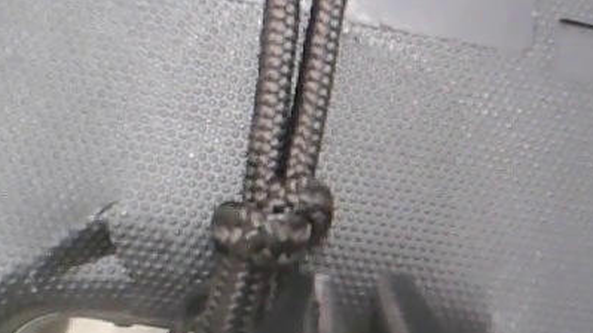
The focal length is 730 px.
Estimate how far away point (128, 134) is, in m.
0.13
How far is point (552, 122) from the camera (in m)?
0.15
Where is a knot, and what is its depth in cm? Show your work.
Pixel: (272, 237)
Endpoints: (219, 246), (332, 209)
Size in pixels = √((332 − 219)² + (246 − 209)²) = 119 px
Actual size ≈ 2.1 cm
Depth = focal length × actual size / size in pixels = 730 × 2.1 / 119 = 12.9 cm
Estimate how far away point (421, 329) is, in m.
0.10
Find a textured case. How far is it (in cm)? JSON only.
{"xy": [583, 130], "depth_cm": 14.7}
